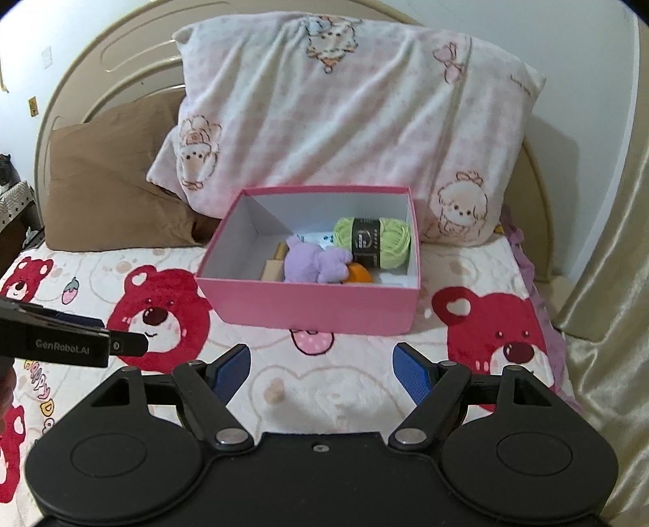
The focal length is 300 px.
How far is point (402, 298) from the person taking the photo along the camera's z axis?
331mm

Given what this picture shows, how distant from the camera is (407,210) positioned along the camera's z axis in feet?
1.515

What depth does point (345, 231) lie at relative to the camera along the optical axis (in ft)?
1.466

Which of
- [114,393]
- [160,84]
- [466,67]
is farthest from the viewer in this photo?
[160,84]

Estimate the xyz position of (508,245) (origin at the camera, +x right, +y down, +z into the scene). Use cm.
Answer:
(35.2, -7.0, 48.4)

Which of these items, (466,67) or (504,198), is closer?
(466,67)

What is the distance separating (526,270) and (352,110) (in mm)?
395

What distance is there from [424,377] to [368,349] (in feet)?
0.978

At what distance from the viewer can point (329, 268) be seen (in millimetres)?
424

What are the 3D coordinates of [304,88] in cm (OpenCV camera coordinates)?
(-2.6, -30.2, 39.8)

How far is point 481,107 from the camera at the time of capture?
0.364 m

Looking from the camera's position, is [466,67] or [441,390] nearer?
[441,390]

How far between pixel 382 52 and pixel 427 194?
0.245 meters

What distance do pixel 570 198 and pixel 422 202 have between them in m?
0.518

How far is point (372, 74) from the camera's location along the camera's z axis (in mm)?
374

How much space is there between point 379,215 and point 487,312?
0.760 ft

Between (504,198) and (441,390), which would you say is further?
(504,198)

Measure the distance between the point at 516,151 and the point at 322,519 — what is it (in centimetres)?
55.4

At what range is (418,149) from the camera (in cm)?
42.0

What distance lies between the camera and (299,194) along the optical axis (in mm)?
478

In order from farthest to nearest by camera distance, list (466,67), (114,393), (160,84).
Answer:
1. (160,84)
2. (466,67)
3. (114,393)

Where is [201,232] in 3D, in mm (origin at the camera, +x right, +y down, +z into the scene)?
(-236, -99, 558)

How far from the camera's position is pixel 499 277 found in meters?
0.439
